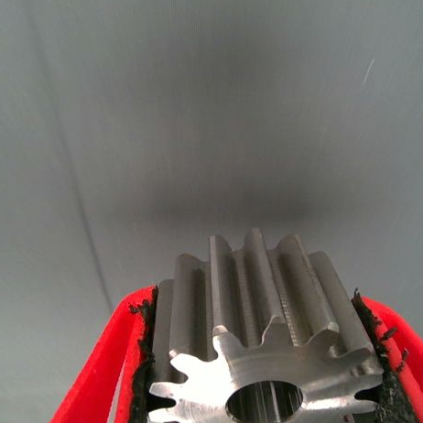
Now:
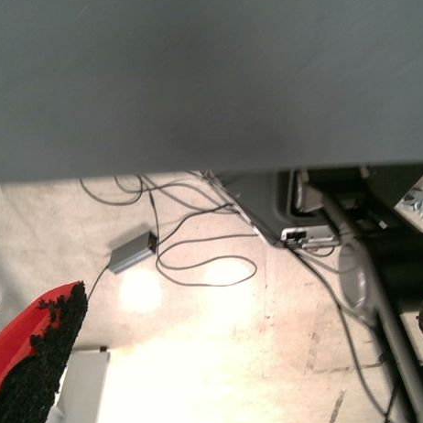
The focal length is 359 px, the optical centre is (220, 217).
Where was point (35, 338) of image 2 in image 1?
on the gripper
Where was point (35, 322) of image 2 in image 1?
on the gripper
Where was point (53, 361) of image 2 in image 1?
on the gripper
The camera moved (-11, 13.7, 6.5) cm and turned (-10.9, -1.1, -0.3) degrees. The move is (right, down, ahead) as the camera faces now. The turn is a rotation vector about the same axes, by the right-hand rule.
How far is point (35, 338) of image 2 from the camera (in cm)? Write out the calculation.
In image 1: it moves with the camera, so can't triangulate
Depth by eye ~ 7.2 cm
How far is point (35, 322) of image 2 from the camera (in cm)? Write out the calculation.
In image 1: it moves with the camera, so can't triangulate
Depth by eye ~ 7.4 cm
